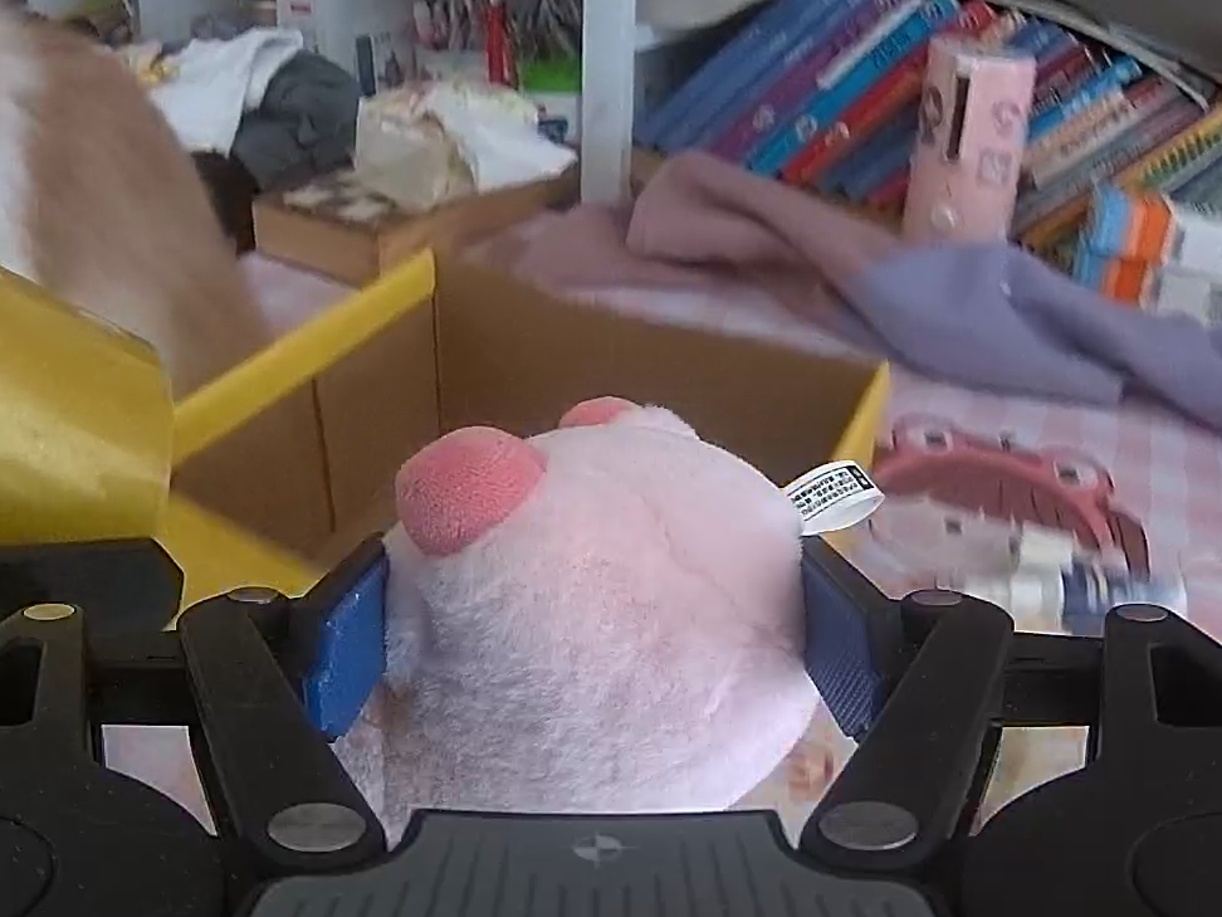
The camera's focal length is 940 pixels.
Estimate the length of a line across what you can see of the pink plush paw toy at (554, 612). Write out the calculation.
True size ≈ 5.5 cm
Edge pixels: (387, 625), (800, 593)
Apparent size = √((800 − 387)² + (625 − 593)²) = 414 px
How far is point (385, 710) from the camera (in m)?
0.12
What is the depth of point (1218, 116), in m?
0.58
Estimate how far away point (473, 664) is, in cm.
11.0
